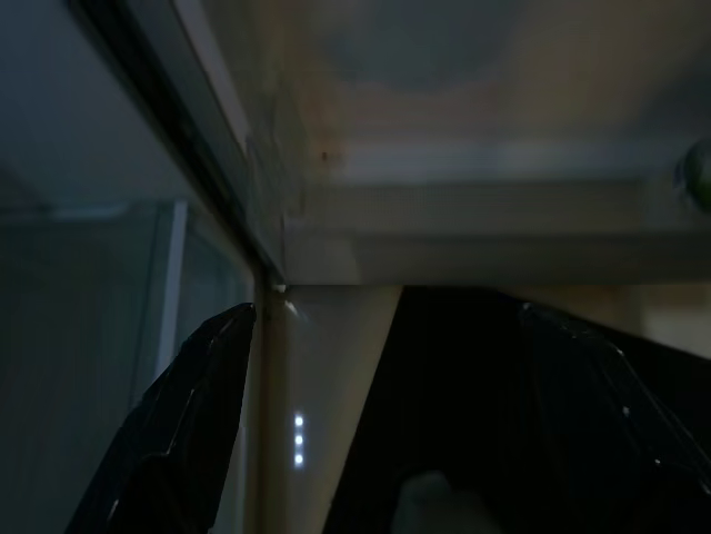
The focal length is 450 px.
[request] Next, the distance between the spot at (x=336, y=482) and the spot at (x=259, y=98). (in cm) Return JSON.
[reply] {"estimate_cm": 50.0}
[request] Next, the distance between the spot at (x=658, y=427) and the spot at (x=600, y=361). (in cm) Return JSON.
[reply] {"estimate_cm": 1.4}
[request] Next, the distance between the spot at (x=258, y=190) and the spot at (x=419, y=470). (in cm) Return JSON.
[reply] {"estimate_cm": 45.1}
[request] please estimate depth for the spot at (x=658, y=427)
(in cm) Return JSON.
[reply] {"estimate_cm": 6.7}
